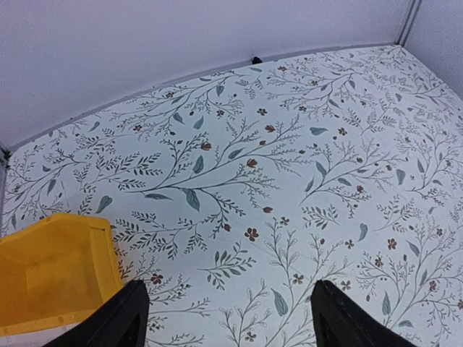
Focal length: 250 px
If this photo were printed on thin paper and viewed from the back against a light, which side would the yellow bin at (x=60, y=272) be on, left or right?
right
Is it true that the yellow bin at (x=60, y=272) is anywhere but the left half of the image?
no
